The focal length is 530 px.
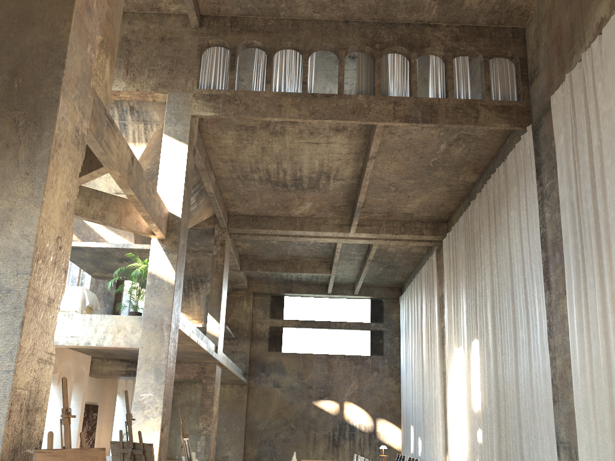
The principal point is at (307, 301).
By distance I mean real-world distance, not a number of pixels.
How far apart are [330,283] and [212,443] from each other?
10.9 meters

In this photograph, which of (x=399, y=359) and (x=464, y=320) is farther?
(x=399, y=359)

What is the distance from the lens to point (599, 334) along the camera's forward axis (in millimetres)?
8805

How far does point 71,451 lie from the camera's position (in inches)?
167

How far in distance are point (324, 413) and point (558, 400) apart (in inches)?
691

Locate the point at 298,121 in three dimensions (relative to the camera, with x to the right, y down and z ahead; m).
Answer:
(-0.22, -4.25, 12.44)

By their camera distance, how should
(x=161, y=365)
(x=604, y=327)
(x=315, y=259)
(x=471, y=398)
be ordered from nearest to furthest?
1. (x=604, y=327)
2. (x=161, y=365)
3. (x=471, y=398)
4. (x=315, y=259)

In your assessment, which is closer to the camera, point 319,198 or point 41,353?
point 41,353

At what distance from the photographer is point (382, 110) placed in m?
12.4

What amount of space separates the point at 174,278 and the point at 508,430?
28.1 ft

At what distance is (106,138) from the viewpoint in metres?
7.98

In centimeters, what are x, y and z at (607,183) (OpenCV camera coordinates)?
(503, -198, 885)

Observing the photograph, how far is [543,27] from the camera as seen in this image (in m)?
12.0

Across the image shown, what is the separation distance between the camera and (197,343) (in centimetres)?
1412

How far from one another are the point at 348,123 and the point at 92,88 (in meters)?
7.45

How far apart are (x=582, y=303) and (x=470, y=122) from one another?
5204mm

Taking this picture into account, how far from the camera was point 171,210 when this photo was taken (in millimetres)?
11768

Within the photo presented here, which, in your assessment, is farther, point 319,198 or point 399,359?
point 399,359

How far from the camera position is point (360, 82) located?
12994mm

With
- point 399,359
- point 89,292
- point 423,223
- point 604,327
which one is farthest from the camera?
point 399,359

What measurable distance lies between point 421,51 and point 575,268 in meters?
6.67

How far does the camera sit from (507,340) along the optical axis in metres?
12.9

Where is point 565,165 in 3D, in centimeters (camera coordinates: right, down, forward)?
(502, -266, 1028)
